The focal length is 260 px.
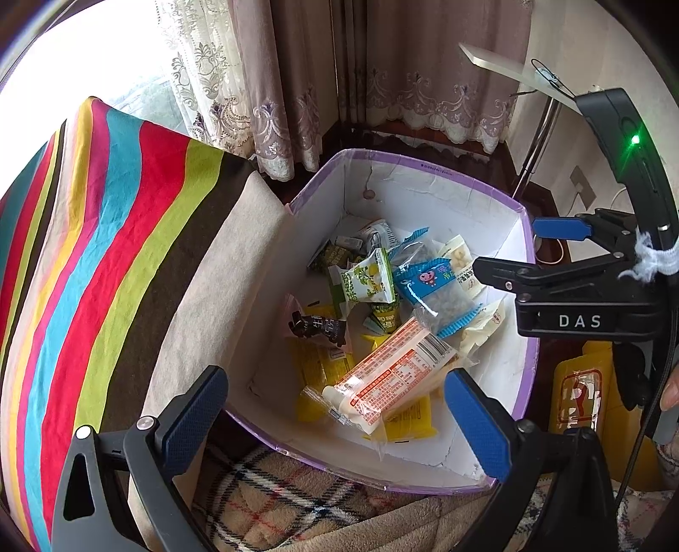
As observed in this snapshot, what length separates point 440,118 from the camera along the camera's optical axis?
1.125 m

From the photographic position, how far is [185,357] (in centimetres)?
15.3

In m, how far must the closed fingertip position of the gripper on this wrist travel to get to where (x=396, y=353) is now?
0.086

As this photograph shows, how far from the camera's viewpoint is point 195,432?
0.071 m

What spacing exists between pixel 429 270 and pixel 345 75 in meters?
1.353

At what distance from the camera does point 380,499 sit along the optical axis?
0.494ft

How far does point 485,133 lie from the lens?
108.7cm

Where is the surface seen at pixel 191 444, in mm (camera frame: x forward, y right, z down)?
(66, -48, 50)

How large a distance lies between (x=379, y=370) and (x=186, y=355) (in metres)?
0.141

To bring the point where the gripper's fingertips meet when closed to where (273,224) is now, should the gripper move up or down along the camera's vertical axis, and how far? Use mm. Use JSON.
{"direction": "up", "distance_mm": 88}

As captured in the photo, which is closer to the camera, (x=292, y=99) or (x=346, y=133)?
(x=292, y=99)

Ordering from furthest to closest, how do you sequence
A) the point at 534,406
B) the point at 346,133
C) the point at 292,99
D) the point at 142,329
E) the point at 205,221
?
the point at 346,133 > the point at 292,99 > the point at 534,406 > the point at 205,221 > the point at 142,329

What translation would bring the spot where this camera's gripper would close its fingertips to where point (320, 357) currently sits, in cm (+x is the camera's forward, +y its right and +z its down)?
(12.1, -1.6, 3.0)

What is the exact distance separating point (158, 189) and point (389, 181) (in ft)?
0.937

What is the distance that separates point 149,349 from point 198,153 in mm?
202

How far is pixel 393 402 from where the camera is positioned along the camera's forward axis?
0.181m

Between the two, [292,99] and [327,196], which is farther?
[292,99]

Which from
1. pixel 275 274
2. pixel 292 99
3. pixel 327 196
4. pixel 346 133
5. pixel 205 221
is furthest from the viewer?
pixel 346 133

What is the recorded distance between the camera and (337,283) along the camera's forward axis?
0.300 meters

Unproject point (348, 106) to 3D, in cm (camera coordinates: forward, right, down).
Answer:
(122.6, 6.6, -104.7)

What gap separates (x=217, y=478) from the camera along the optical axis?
0.170 metres

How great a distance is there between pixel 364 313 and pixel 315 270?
0.089 metres

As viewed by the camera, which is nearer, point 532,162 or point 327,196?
point 327,196

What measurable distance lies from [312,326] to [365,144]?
4.699 feet

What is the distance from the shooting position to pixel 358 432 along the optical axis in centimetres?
23.3

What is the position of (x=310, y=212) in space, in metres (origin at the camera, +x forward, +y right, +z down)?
(0.284, -0.029, -0.088)

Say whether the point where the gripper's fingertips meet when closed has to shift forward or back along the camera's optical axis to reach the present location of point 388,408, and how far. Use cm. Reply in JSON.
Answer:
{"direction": "forward", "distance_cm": 4.8}
